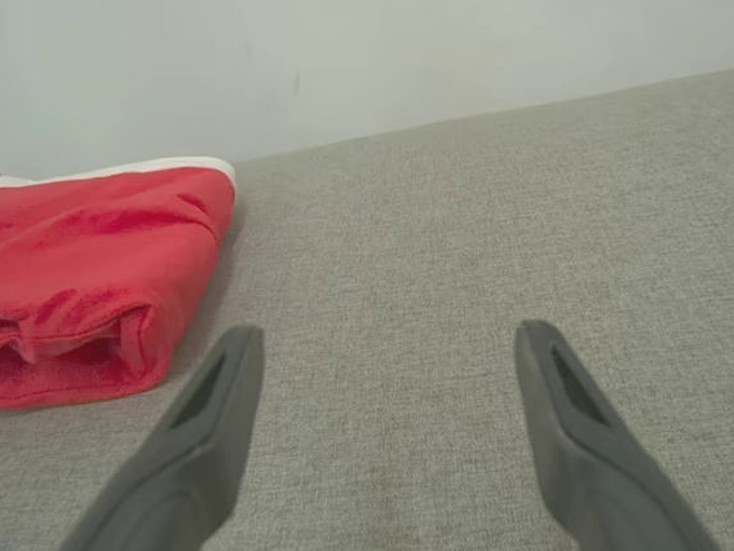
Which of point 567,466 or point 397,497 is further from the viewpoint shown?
point 397,497

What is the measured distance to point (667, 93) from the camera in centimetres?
37.7

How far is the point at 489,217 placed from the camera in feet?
0.965

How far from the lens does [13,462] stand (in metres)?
0.238

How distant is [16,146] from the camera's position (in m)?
0.634

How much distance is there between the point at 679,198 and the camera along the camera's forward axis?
10.78 inches

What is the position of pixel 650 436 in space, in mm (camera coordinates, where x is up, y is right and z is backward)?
(-48, 86, -182)

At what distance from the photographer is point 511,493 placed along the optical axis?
179mm

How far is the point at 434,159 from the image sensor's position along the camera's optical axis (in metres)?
0.367

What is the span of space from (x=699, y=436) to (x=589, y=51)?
43.5 centimetres

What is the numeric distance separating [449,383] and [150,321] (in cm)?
11.1

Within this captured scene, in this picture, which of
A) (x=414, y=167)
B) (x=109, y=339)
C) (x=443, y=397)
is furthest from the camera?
(x=414, y=167)

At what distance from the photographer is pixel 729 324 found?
20.9 centimetres

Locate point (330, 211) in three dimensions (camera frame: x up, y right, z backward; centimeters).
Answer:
(3.3, -1.8, -33.8)

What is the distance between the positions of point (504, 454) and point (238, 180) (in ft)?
0.904

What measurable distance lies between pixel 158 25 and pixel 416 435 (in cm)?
48.2

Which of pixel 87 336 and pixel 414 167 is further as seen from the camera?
pixel 414 167

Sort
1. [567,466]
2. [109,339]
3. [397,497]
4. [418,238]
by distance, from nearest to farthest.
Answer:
1. [567,466]
2. [397,497]
3. [109,339]
4. [418,238]

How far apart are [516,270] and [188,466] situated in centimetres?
19.6

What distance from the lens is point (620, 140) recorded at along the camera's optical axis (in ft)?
1.096

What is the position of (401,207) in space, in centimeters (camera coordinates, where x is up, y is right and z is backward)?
(3.4, 1.8, -32.2)

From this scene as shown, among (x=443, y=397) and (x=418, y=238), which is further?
(x=418, y=238)

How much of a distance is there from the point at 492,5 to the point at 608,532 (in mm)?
523
